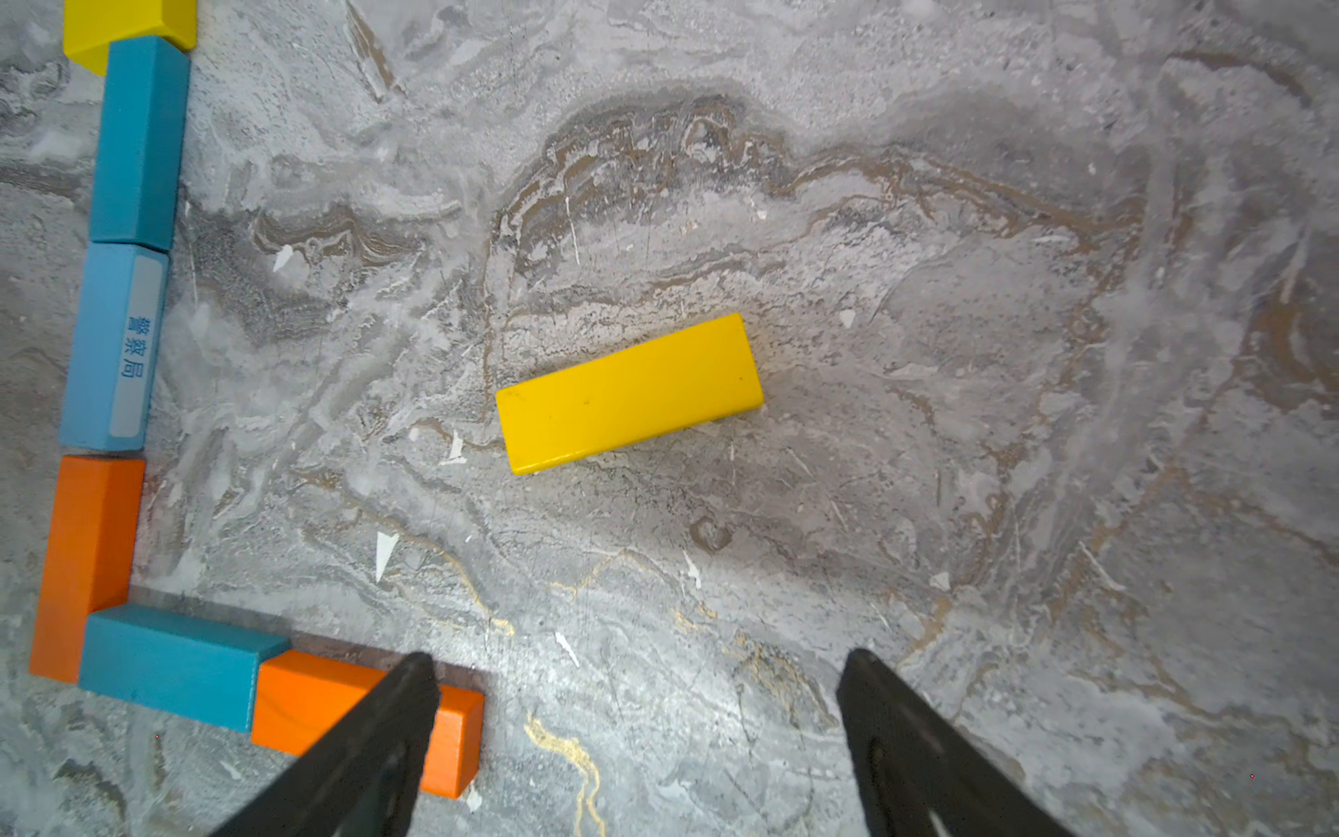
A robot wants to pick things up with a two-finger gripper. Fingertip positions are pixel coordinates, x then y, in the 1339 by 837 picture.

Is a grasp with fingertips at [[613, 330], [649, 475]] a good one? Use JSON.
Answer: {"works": true}

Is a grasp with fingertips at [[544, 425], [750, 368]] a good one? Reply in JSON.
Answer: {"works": false, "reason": "too_narrow"}

